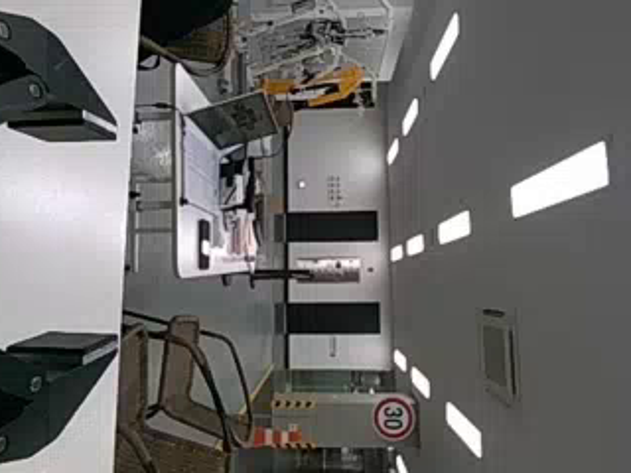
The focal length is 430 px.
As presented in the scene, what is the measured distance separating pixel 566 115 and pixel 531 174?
0.603m

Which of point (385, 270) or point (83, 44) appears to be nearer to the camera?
point (83, 44)

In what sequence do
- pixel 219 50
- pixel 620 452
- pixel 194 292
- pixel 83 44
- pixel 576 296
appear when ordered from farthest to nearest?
pixel 194 292
pixel 576 296
pixel 620 452
pixel 219 50
pixel 83 44

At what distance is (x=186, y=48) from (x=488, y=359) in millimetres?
3929

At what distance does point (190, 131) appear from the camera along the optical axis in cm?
121.0

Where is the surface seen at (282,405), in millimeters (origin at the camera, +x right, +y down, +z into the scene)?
(-585, 2994, 7572)

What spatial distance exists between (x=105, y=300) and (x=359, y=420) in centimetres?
765.0

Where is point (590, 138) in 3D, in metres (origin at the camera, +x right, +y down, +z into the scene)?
(1.672, -0.595, 2.646)

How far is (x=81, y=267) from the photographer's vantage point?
19.81 inches

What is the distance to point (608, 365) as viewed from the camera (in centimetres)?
250.5

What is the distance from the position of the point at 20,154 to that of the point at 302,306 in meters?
8.511

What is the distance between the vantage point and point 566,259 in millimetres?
2915

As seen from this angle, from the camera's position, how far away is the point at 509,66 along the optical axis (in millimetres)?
3757

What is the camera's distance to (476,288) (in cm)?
462.4

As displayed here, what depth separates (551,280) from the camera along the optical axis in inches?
123.02

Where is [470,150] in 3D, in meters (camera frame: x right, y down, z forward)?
(1.705, -0.949, 4.783)

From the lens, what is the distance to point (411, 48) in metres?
7.240

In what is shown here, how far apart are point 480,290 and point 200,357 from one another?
11.841 feet

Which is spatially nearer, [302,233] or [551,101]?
[551,101]

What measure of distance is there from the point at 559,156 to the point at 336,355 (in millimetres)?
6704

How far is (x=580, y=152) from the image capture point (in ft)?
8.856

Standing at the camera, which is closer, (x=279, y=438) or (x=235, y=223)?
(x=235, y=223)

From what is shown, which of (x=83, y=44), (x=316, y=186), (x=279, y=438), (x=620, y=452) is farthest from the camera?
(x=316, y=186)
